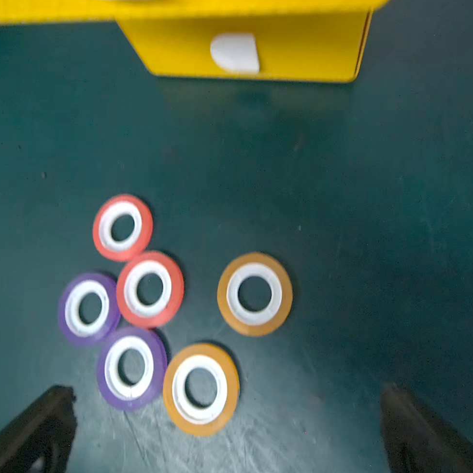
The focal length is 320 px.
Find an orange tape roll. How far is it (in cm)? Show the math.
Pixel: (253, 323)
Opposite edges: (222, 314), (287, 275)
Apparent size = sqrt((287 - 222)^2 + (314 - 275)^2) = 76 px
Physical size: about 5.5 cm
Depth = focal length * physical size / apparent size = 320 * 5.5 / 76 = 23.2 cm
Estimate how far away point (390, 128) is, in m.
0.253
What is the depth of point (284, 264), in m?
0.244
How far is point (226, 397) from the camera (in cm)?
22.4
